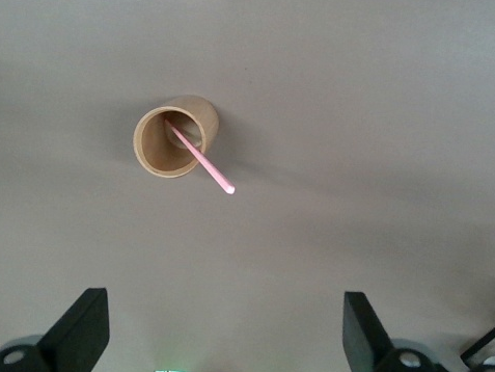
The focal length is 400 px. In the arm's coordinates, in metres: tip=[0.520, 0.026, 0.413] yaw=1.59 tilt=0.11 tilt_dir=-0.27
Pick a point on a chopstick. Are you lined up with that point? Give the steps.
Chopstick: pixel (203, 159)
Spot straight below the gripper: (253, 132)
Error right in the image ≈ -0.048 m
Error up in the image ≈ -0.004 m
Image right, in the arm's axes = (cos(yaw), sin(yaw)) = (cos(1.59), sin(1.59)) = (-0.019, 1.000)
Image up, in the arm's axes = (-sin(yaw), cos(yaw)) = (-1.000, -0.019)
Move = error right × image right + error up × image up = -0.048 × (-0.019, 1.000) + (-0.004) × (-1.000, -0.019) = (0.005, -0.048) m
Goal = tip + move = (0.520, 0.026) + (0.005, -0.048) = (0.525, -0.022) m
Length of the move = √(0.005² + (-0.048)²) = 0.048 m
Lined up (within 0.02 m)? 0.048 ≥ 0.02, so no
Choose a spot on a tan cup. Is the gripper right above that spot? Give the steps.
Tan cup: pixel (171, 152)
Spot straight below the gripper: (253, 132)
Error right in the image ≈ -0.107 m
Error up in the image ≈ -0.019 m
Image right, in the arm's axes = (cos(yaw), sin(yaw)) = (cos(1.59), sin(1.59)) = (-0.019, 1.000)
Image up, in the arm's axes = (-sin(yaw), cos(yaw)) = (-1.000, -0.019)
Move = error right × image right + error up × image up = -0.107 × (-0.019, 1.000) + (-0.019) × (-1.000, -0.019) = (0.021, -0.107) m
Goal = tip + move = (0.520, 0.026) + (0.021, -0.107) = (0.541, -0.081) m
Length of the move = √(0.021² + (-0.107)²) = 0.109 m
Lined up (within 0.02 m)? 0.109 ≥ 0.02, so no
